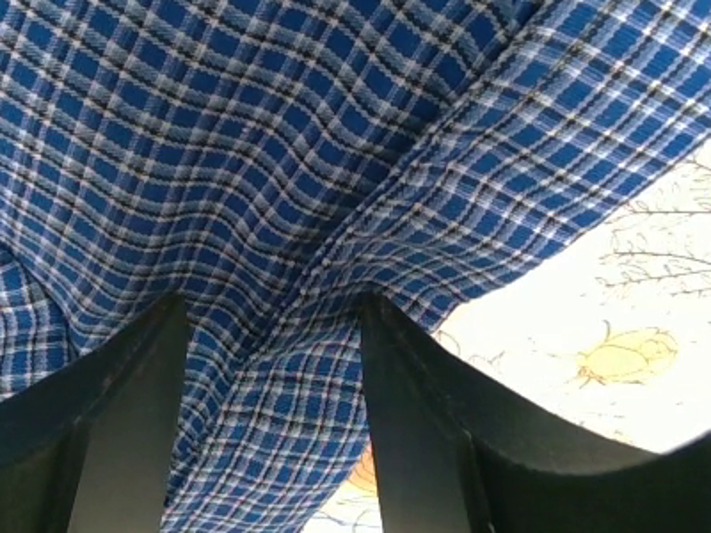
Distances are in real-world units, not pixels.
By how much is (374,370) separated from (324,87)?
5.2 centimetres

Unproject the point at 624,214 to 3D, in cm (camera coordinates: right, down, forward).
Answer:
(5.2, -1.0, 14.1)

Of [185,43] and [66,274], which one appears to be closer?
[185,43]

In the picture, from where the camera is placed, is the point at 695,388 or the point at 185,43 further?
the point at 695,388

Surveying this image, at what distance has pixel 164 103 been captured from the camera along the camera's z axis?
0.115 meters

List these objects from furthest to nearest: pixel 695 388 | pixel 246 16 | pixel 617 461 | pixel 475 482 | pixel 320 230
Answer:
pixel 695 388
pixel 320 230
pixel 246 16
pixel 475 482
pixel 617 461

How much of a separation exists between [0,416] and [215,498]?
96 millimetres

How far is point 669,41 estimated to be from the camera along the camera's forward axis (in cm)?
10.2

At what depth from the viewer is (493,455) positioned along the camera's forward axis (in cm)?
6.8

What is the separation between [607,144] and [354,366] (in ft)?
0.223

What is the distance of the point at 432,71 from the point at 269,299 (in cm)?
5.6

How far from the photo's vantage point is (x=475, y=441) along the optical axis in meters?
0.075

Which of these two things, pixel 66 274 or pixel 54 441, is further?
pixel 66 274

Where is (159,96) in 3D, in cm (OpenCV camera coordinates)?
(-3.3, -2.9, 11.4)

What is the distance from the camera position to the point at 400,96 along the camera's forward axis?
113 millimetres

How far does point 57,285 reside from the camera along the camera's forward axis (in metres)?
0.135

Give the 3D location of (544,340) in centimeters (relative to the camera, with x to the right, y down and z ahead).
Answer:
(4.1, 1.6, 16.1)

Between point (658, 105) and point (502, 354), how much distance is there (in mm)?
71

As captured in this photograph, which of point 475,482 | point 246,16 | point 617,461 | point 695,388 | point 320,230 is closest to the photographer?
point 617,461

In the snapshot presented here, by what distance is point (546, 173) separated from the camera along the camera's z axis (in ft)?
0.385

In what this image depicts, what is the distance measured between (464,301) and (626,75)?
5.6cm

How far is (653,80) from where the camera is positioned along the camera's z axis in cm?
10.6

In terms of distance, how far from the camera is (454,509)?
0.074 metres
